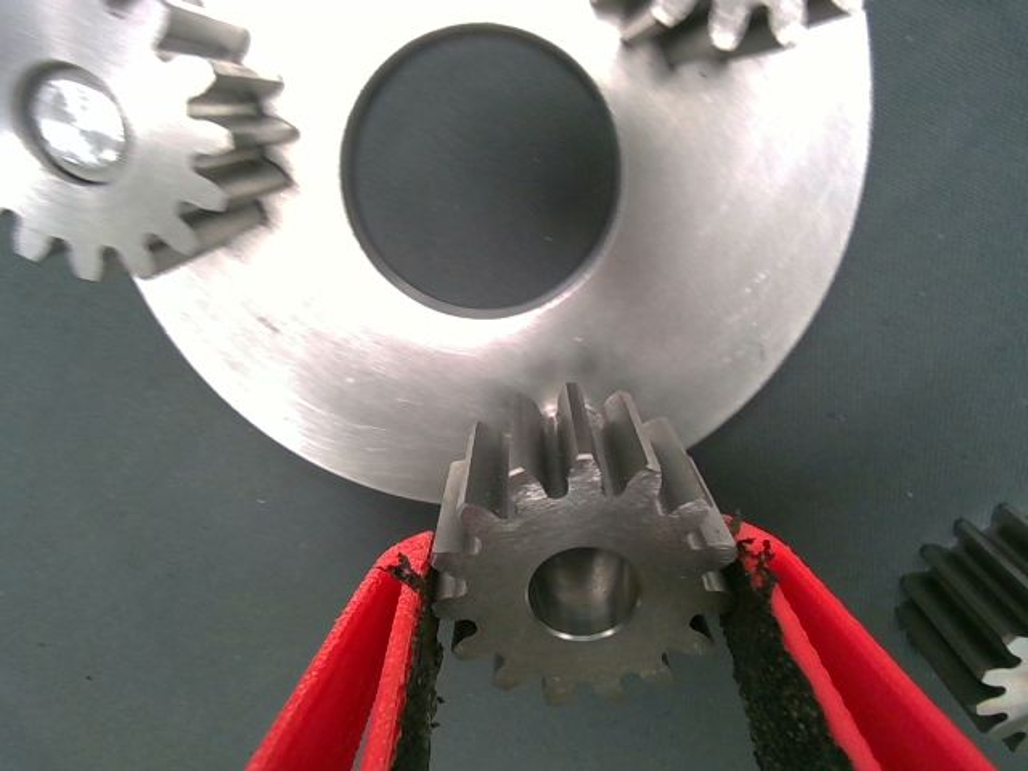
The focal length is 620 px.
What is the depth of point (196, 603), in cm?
15.7
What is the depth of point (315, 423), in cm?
12.9
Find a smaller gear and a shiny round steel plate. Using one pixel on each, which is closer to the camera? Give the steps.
Smaller gear: at (582, 566), depth ≈ 9.0 cm
Shiny round steel plate: at (723, 240), depth ≈ 11.4 cm
Compare the depths: 9.0 < 11.4
Closer: smaller gear
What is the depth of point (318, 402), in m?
0.13
